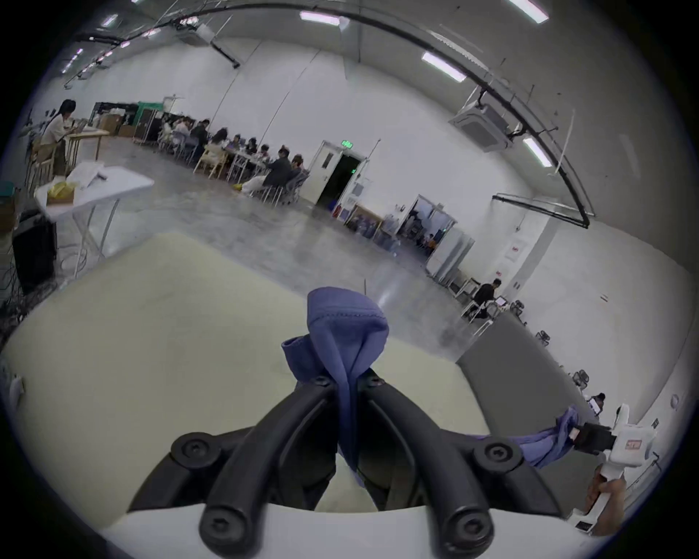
point [354, 127] depth from viewpoint (centimeters)	541
far object point [216, 244] vs point [311, 142]	point [311, 142]
measured depth of point [518, 223] (centimeters)	642
more remote of point [300, 233] and point [247, 140]	point [247, 140]
